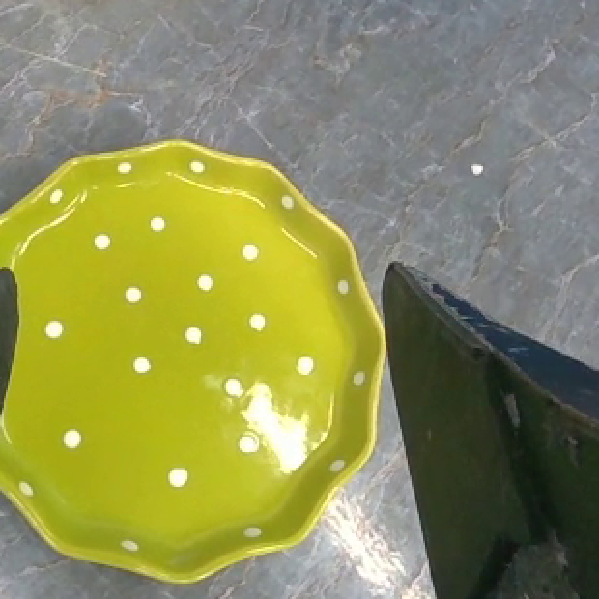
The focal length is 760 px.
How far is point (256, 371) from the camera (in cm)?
35.5
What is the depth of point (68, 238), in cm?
36.0
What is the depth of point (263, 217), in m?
0.384
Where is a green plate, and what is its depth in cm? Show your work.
Location: (190, 410)
Edge pixels: (167, 142), (200, 579)
Size in the image = √((200 − 167)² + (579 − 142)²) = 438 px
Actual size ≈ 19.5 cm
Distance from the camera = focal length × actual size / size in the image = 760 × 19.5 / 438 = 33.8 cm
